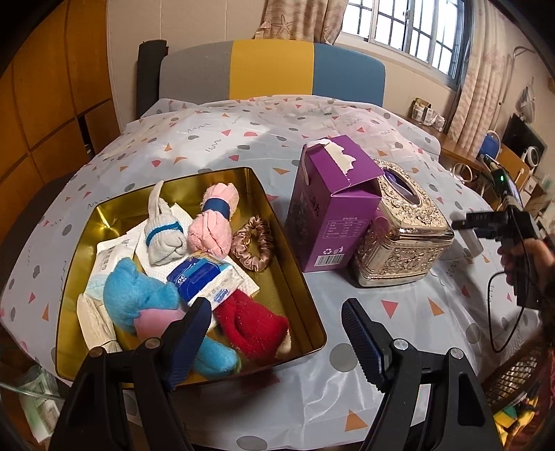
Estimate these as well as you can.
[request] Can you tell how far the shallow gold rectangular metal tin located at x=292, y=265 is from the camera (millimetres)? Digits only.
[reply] 208
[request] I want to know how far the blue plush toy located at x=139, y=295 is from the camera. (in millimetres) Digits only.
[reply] 159
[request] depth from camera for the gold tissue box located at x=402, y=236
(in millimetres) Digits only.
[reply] 184
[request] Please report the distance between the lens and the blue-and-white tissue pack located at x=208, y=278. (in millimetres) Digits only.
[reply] 171
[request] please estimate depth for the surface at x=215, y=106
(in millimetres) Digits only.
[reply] 745
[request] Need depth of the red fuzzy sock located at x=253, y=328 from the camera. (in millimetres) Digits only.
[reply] 168
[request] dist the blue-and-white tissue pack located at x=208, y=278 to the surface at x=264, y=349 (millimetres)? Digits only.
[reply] 76
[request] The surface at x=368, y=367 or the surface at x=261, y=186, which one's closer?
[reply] surface at x=368, y=367
